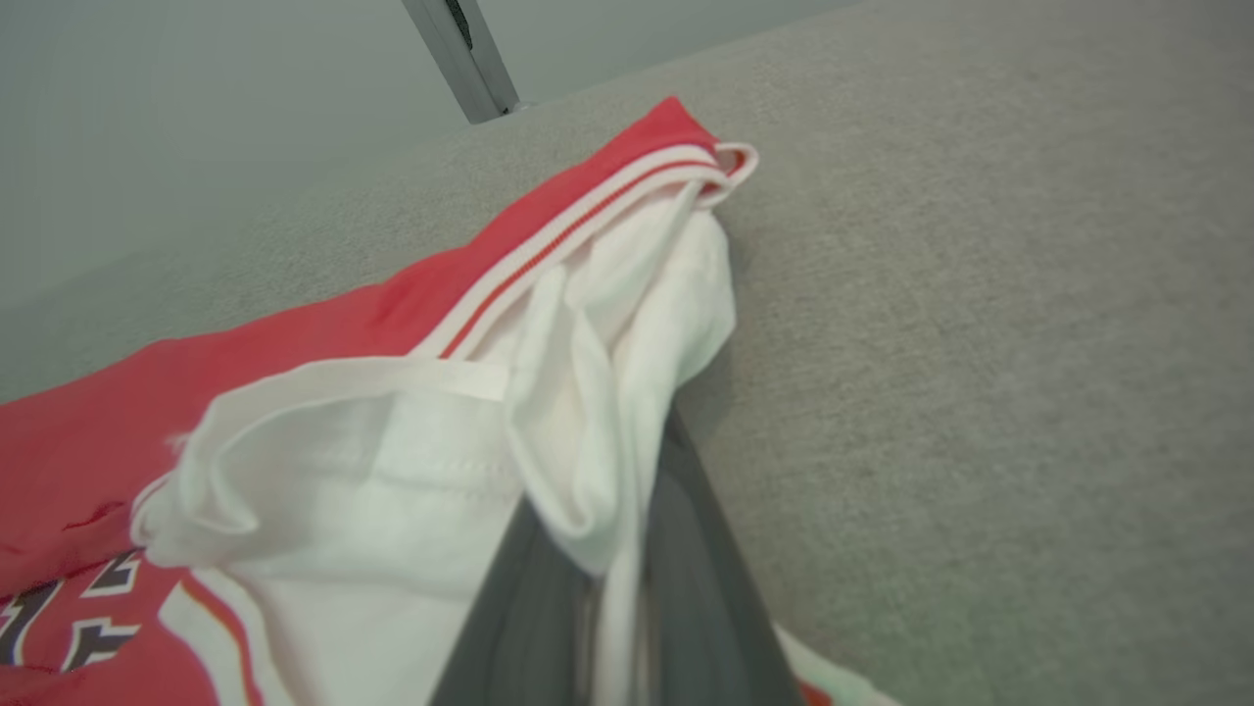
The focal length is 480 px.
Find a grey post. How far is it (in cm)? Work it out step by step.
Position in the image: (460, 49)
Opposite edges: (438, 66), (491, 37)
Apparent size = √((491 − 438)² + (66 − 37)²) = 60 px
Real size ≈ 6.5 cm
Depth = focal length × real size ÷ apparent size = 480 × 6.5 ÷ 60 = 52.0 cm
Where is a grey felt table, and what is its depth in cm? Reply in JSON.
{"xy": [980, 295], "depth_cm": 11.4}
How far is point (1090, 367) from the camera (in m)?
0.10
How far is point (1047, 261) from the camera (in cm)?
11.5
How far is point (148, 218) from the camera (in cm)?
60.9
